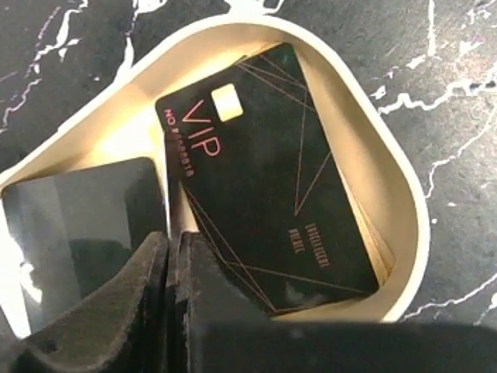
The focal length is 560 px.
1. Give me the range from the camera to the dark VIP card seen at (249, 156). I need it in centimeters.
18.5 centimeters
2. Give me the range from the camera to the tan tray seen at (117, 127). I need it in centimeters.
19.7 centimeters
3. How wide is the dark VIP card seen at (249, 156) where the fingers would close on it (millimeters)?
51 millimeters
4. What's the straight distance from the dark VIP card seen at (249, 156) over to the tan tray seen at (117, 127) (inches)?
1.9 inches
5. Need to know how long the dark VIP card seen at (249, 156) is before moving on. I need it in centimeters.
8.3 centimeters
